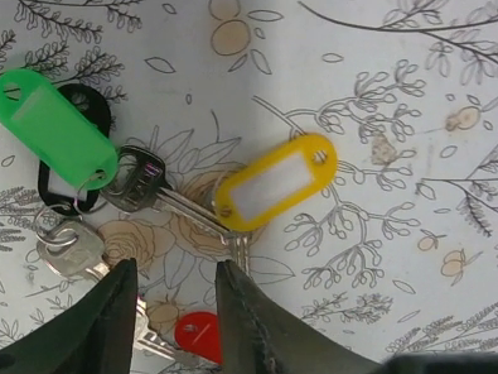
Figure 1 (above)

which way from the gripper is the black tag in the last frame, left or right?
Left
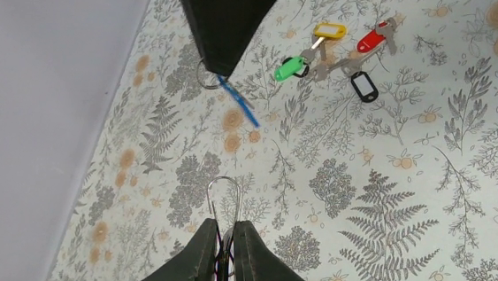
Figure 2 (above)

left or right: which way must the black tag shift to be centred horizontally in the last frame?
Left
